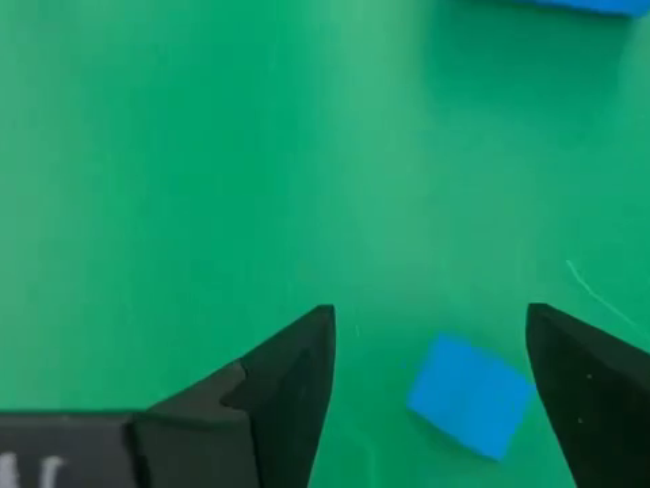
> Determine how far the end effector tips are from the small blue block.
0.067 meters.
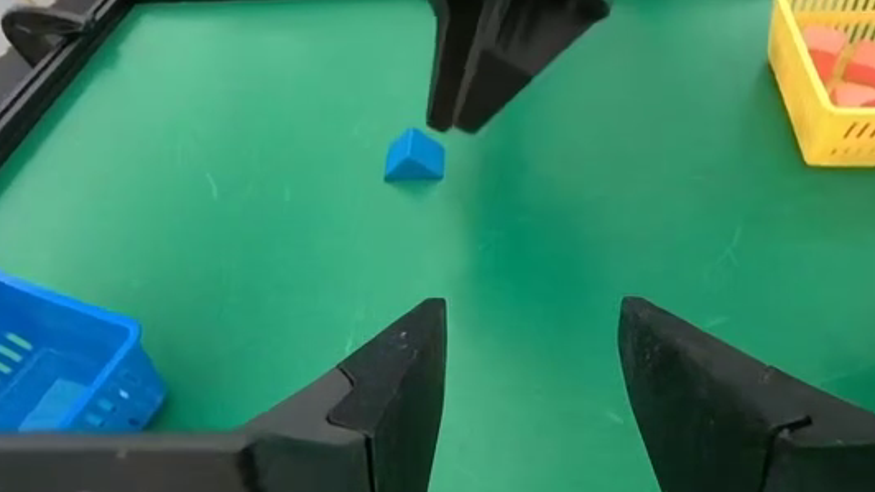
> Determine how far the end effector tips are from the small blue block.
0.254 meters.
